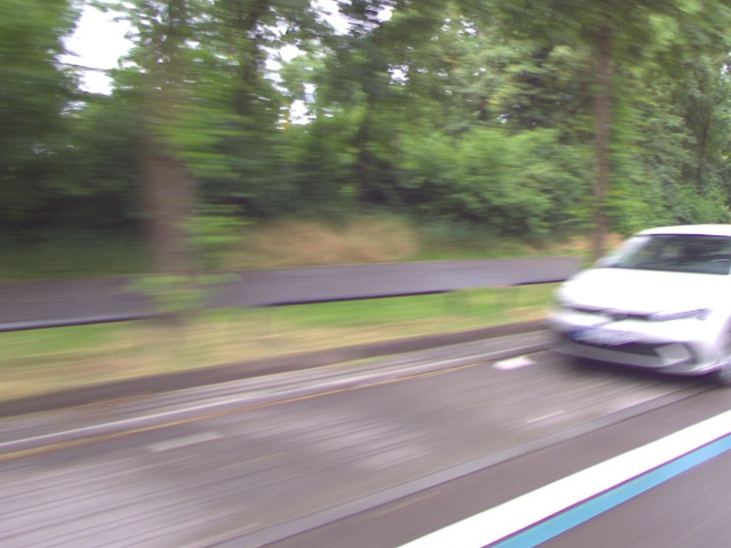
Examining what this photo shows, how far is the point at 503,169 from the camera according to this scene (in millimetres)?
19483

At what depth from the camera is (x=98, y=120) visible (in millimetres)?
11909

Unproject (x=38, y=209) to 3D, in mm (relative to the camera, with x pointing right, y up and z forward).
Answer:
(-5903, 1114, 12524)

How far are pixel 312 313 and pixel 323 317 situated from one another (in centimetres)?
41

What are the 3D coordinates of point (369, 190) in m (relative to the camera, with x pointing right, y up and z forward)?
(0.12, 2.28, 19.55)

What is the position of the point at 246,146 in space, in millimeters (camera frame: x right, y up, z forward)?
(-2799, 2889, 16267)

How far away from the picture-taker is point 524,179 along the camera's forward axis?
19706 mm

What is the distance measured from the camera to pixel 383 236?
16414 mm

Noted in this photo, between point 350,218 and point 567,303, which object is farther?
point 350,218

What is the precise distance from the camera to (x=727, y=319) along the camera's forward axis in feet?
20.6

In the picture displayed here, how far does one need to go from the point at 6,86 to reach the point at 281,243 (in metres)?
5.85

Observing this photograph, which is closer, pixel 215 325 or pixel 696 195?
pixel 215 325

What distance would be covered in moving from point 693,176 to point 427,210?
32.3m

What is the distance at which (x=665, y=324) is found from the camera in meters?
6.30

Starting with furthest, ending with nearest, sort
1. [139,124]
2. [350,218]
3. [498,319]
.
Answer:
[350,218], [139,124], [498,319]

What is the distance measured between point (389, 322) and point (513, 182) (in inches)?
441

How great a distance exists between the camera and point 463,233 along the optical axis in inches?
688

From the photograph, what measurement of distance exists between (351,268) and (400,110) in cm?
724

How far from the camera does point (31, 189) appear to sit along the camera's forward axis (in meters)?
13.8

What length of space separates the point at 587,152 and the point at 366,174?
7.62m

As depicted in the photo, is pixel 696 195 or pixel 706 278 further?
pixel 696 195

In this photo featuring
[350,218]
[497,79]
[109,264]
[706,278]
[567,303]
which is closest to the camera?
[706,278]

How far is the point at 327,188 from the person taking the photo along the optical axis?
17606 mm
